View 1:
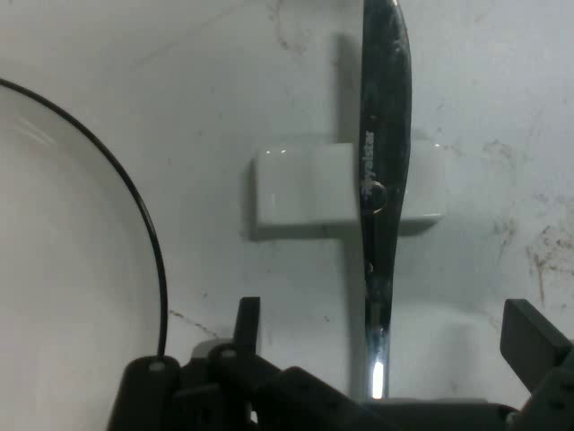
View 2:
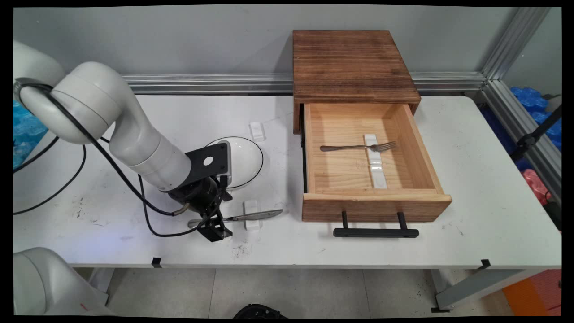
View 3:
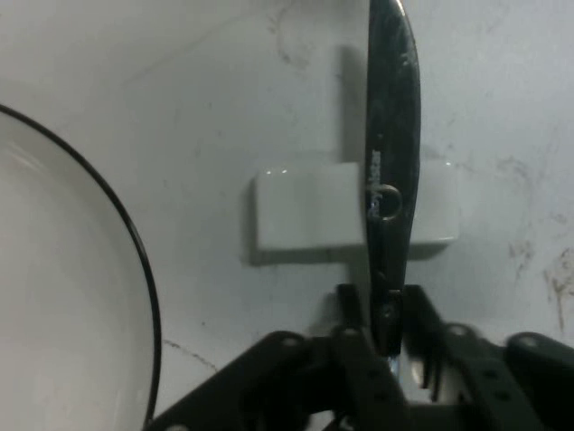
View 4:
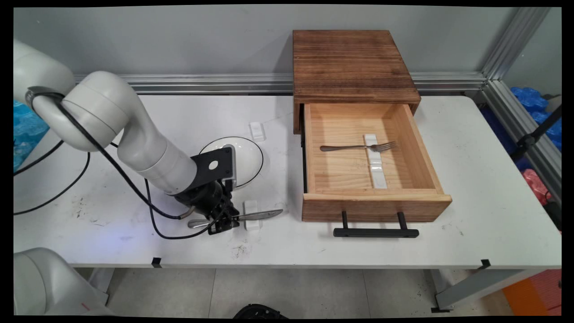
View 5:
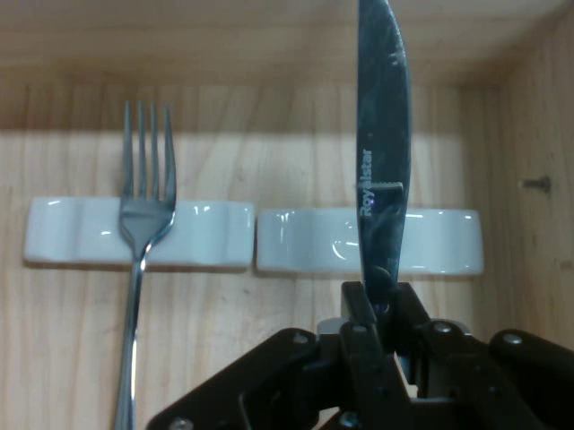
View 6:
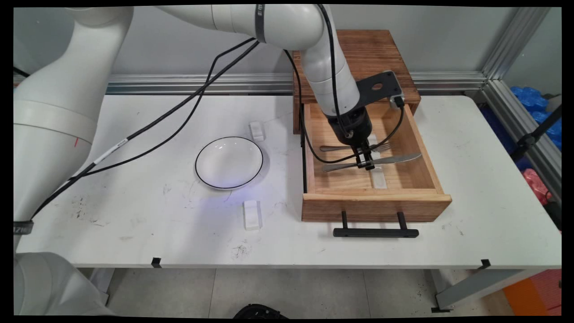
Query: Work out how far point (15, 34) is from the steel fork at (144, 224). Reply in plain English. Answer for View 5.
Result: The direct distance between point (15, 34) and the steel fork at (144, 224) works out to 104 millimetres.
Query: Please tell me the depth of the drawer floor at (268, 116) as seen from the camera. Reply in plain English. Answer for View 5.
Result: In camera coordinates, the drawer floor at (268, 116) has a depth of 290 millimetres.
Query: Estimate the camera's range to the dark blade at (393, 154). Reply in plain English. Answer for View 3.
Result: Along the camera's viewing axis, the dark blade at (393, 154) is 193 millimetres out.
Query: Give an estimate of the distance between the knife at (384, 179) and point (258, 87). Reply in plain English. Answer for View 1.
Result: Going straight from the knife at (384, 179) to point (258, 87) covers 70 millimetres.
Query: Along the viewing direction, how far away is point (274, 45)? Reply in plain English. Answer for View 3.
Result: Relative to the camera, point (274, 45) sits at a depth of 225 millimetres.
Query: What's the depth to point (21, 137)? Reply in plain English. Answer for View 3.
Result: The camera is separated from point (21, 137) by 216 millimetres.
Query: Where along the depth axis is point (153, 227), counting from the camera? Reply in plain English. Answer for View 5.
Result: The camera sees point (153, 227) at a depth of 267 millimetres.
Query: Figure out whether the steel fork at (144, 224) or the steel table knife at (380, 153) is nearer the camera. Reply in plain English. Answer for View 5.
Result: Measured from the camera, the closer of the steel table knife at (380, 153) and the steel fork at (144, 224) is the steel table knife.
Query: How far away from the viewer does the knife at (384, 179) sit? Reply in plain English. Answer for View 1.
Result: The depth at the knife at (384, 179) is 207 millimetres.
